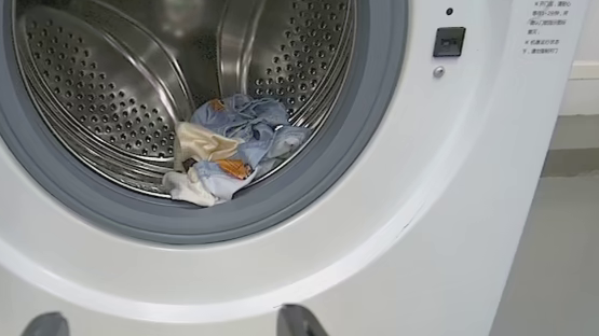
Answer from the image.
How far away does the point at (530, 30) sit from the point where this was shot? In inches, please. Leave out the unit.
16.7
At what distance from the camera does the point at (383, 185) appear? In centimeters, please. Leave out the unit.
47.5
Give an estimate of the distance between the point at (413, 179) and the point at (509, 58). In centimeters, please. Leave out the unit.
11.4
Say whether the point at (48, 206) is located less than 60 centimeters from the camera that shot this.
Yes
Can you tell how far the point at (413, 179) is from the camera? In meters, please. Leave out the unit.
0.476
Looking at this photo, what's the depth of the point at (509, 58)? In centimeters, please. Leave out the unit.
42.9
